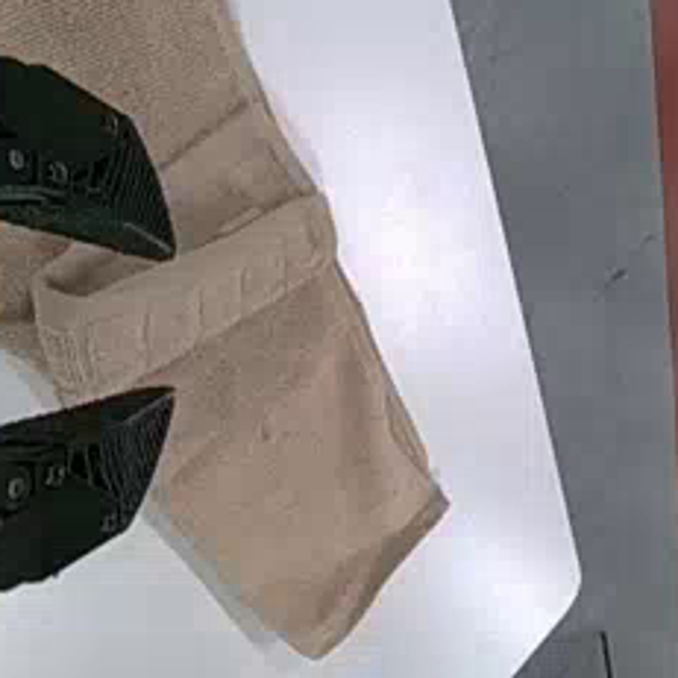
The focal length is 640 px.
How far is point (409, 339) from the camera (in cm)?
46.0
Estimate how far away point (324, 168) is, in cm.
37.8
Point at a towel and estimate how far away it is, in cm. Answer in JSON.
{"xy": [294, 488], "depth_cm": 42.1}
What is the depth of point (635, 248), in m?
2.118
